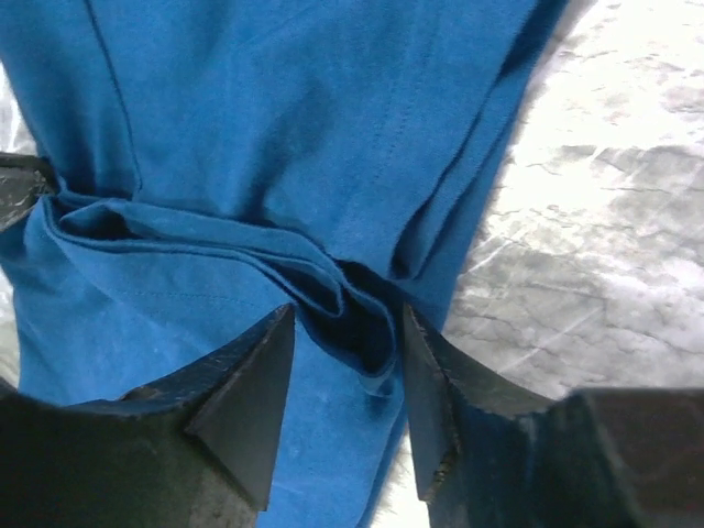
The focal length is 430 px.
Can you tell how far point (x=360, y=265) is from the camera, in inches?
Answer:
5.6 inches.
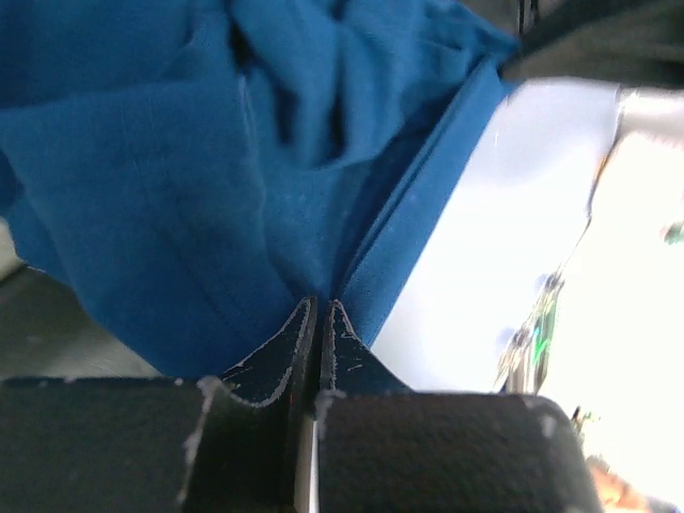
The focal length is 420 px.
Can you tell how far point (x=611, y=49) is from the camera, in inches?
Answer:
6.7 inches.
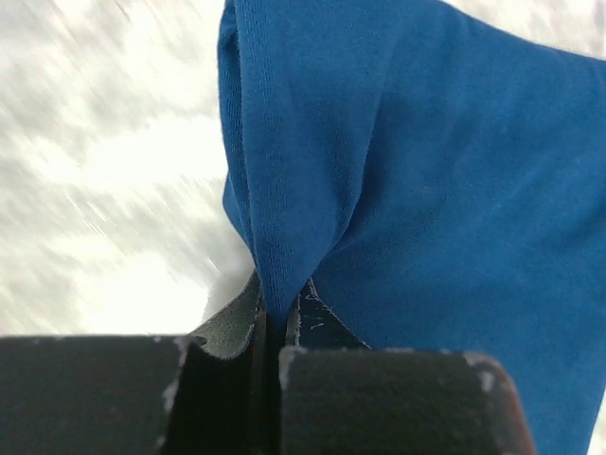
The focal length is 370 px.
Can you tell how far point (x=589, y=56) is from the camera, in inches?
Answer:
6.8 inches.
